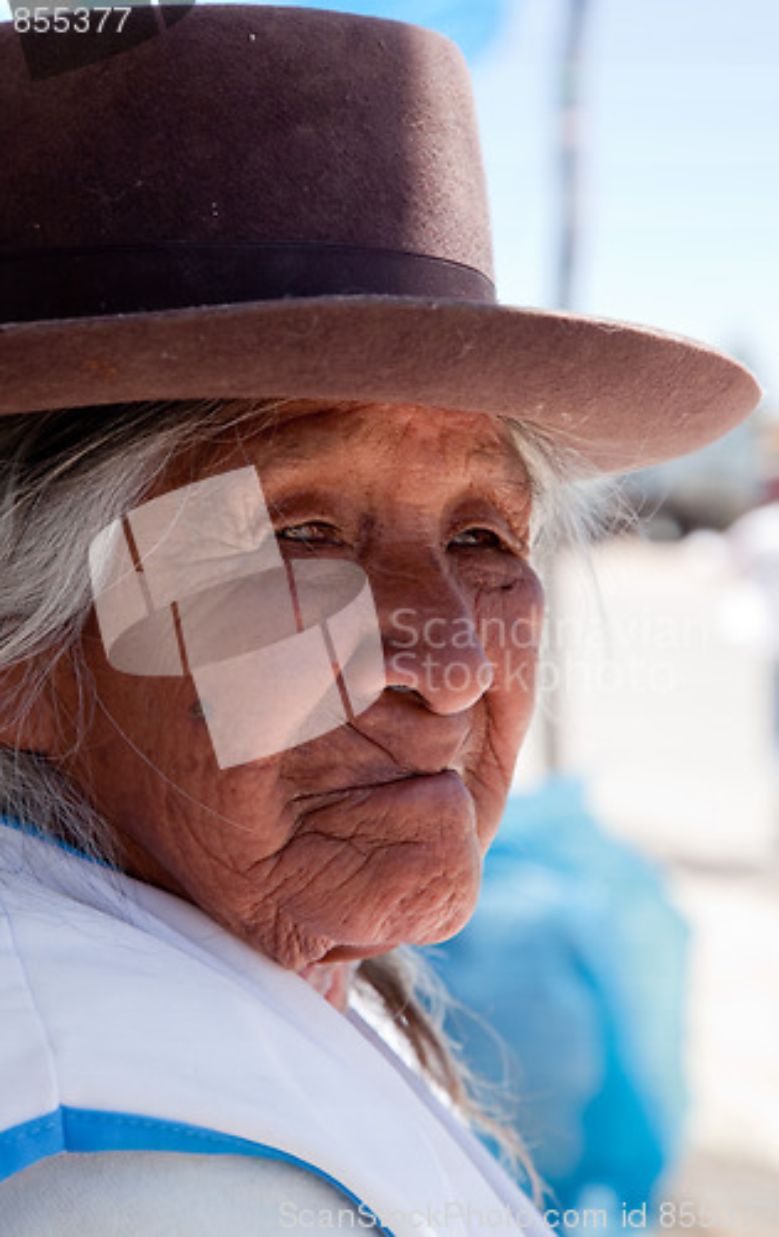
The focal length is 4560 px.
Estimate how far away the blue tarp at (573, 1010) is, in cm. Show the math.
Endpoints: (562, 780), (639, 1236)
Real span ≈ 18.0 cm
Span in the image = √((639 - 562)² + (1236 - 780)²) = 462 px
Depth = focal length × real span / span in the image = 4560 × 18.0 / 462 = 177.7 cm
